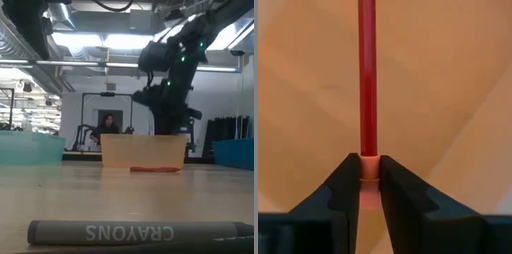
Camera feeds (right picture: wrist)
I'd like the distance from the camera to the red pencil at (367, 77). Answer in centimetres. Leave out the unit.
9.4
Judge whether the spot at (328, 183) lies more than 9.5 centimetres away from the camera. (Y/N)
N
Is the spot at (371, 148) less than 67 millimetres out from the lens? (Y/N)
N
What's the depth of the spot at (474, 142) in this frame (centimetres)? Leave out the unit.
16.6
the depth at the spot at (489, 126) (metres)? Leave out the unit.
0.167
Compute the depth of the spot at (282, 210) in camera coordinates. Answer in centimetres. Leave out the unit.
15.9
